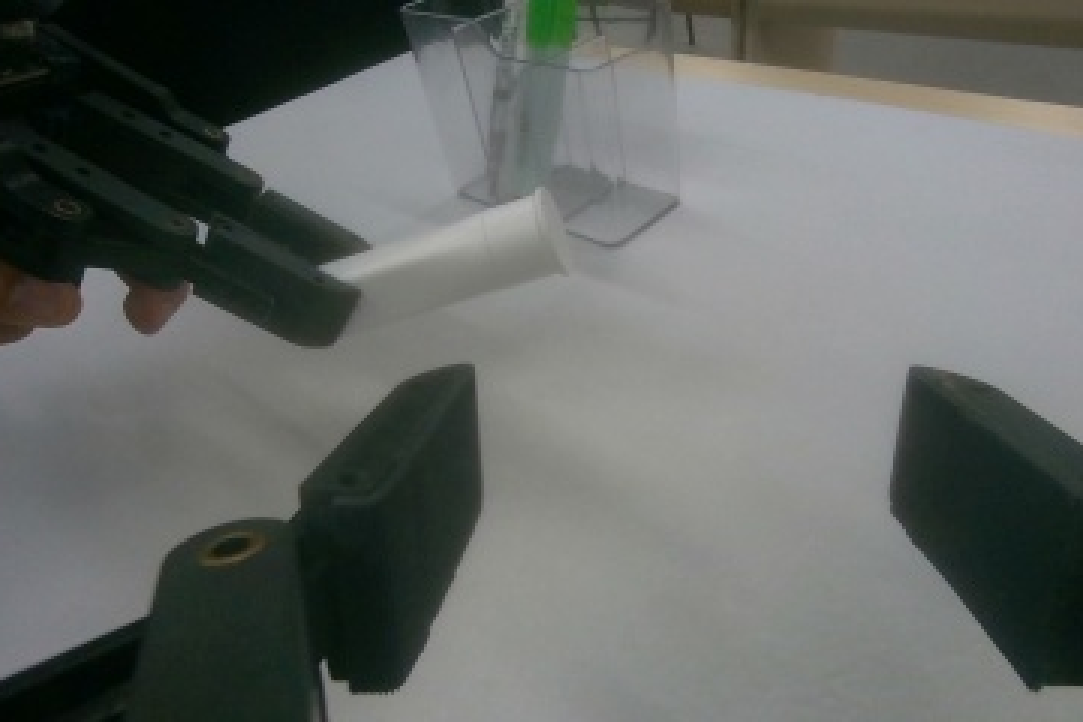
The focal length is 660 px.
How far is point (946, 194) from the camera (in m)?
0.332
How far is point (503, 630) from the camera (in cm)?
18.4
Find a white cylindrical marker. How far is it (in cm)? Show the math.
Position in the image: (503, 248)
Edge pixels: (363, 294), (563, 227)
Size in pixels = √((563 − 363)² + (294 − 227)²) = 211 px
Real size ≈ 6.3 cm
Distance from the camera = focal length × real size ÷ size in pixels = 660 × 6.3 ÷ 211 = 19.7 cm
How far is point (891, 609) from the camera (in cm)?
17.7
